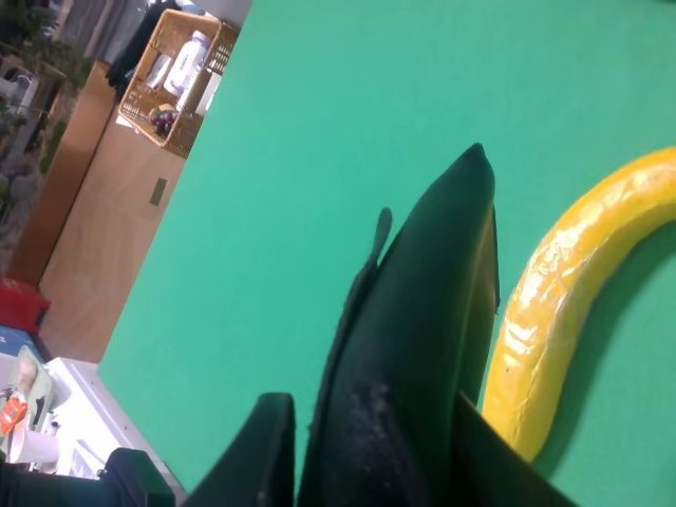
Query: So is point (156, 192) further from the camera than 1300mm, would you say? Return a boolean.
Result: true
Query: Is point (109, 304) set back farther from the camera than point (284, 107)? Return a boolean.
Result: true
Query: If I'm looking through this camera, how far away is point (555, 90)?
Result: about 406mm
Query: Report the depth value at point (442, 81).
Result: about 489mm
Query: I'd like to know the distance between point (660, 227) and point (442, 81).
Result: about 221mm
